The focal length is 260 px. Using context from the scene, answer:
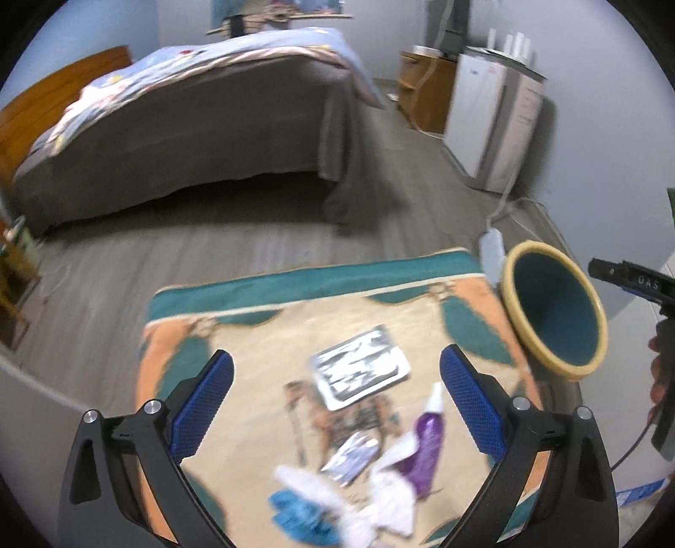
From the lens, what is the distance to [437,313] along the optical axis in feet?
1.05

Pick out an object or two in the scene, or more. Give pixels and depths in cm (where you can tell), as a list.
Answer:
- blue-grey wall (591, 139)
- wooden cabinet (426, 95): 115.2 cm
- bed (190, 122): 55.4 cm
- foil pack (359, 371): 26.9 cm
- rug (252, 332): 30.2 cm
- white appliance (493, 122): 70.8 cm

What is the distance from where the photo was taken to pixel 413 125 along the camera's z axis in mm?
1344

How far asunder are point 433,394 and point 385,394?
5.4cm

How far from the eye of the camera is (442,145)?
1.23 m

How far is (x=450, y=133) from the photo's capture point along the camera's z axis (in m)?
1.05

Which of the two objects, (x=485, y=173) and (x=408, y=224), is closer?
(x=408, y=224)

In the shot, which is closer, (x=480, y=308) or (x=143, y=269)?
(x=480, y=308)

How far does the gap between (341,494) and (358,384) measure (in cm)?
12.6

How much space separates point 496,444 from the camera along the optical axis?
5.5 cm

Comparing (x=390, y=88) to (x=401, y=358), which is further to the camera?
(x=390, y=88)

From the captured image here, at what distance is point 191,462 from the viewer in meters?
0.20

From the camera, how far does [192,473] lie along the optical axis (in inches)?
7.50

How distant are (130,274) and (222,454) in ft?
2.35

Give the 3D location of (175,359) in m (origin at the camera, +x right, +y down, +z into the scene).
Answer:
(-0.205, 0.103, 0.270)

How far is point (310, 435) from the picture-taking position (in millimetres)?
236

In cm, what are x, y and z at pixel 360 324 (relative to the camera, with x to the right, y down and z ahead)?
(2.8, 5.6, 31.4)

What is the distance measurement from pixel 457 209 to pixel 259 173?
0.69m
